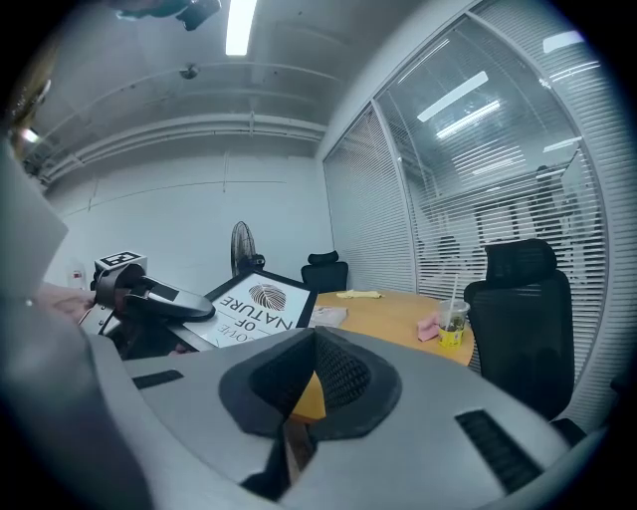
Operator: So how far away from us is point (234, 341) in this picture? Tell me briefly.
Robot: From the viewpoint of this photo, point (234, 341) is 14.6 centimeters away.
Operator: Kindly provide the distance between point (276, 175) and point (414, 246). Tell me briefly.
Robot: The actual distance between point (276, 175) and point (414, 246) is close to 197.1 centimeters.
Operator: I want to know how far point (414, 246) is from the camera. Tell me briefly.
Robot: The camera is separated from point (414, 246) by 91.7 centimeters.
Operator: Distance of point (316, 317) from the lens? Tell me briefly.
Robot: In camera coordinates, point (316, 317) has a depth of 62.6 centimeters.
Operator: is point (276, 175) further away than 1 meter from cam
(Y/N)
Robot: Y
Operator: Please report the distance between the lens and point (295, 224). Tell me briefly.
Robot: Point (295, 224) appears at a camera distance of 199.9 centimeters.
